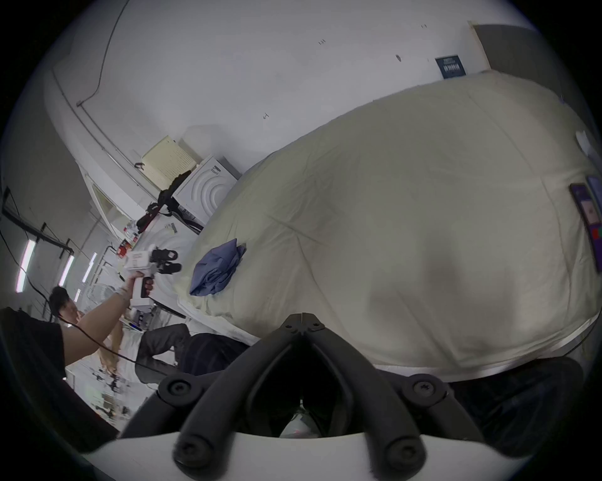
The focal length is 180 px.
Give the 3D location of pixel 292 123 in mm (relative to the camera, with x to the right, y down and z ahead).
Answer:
(-65, -838, 1090)

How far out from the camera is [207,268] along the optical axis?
1.558ft

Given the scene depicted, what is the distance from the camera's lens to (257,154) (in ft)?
4.571

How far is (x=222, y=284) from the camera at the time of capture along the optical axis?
0.462 meters

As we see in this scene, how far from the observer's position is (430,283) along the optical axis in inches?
7.03

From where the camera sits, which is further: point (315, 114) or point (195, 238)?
point (195, 238)

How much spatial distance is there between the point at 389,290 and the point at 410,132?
1.403 ft

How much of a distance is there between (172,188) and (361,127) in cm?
133.2

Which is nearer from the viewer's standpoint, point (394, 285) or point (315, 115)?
point (394, 285)

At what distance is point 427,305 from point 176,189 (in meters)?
1.467

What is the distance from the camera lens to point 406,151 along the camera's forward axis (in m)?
0.333

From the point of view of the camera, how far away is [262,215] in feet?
1.933

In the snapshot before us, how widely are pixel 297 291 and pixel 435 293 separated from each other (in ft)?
0.714

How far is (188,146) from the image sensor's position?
56.78 inches

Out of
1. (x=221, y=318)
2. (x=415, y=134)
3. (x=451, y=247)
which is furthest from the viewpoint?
(x=221, y=318)

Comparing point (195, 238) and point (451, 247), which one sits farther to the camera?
point (195, 238)

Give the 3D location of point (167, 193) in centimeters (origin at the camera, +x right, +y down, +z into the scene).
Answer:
(-101.0, -36.1, 107.6)

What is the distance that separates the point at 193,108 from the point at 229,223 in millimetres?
1258

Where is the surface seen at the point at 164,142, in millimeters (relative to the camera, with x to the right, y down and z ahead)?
(-1264, -906, 1157)

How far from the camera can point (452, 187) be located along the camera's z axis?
0.218m

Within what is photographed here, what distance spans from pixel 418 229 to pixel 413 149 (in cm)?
23.1

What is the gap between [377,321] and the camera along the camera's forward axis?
0.643 ft

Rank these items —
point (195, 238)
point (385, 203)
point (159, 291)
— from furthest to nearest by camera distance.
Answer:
point (195, 238)
point (159, 291)
point (385, 203)
